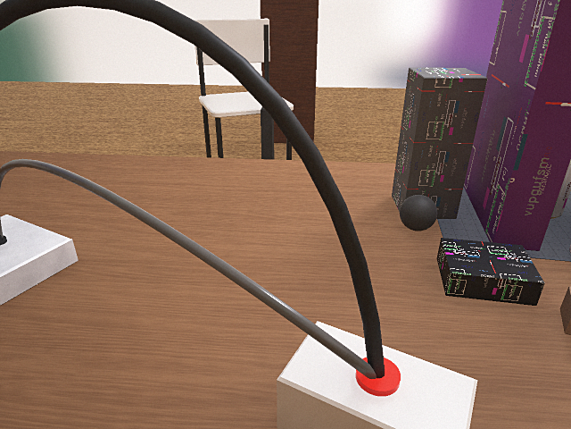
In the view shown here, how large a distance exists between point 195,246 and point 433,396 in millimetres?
179

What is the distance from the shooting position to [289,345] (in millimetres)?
379

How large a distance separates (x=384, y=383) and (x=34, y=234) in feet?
1.411

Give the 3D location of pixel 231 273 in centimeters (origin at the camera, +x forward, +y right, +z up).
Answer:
(26.6, -3.5, -3.7)

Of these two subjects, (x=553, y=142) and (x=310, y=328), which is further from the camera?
(x=553, y=142)

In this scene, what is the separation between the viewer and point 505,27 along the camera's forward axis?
547 millimetres

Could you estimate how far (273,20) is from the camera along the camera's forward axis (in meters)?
2.676

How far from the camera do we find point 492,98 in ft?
1.879

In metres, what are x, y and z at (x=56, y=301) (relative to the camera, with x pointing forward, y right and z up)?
(0.432, -0.238, -0.090)

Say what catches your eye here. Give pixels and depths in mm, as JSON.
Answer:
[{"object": "ball", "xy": [418, 213], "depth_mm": 533}, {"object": "box", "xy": [488, 272], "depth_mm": 428}]

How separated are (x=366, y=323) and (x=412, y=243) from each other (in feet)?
1.002

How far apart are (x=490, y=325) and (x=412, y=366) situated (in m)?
0.164

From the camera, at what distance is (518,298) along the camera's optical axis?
0.426 metres

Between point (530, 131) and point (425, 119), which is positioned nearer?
point (530, 131)

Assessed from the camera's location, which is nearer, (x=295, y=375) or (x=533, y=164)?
(x=295, y=375)

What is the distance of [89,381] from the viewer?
34.4cm

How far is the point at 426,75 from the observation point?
0.510 meters

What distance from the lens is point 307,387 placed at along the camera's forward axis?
26.7 centimetres
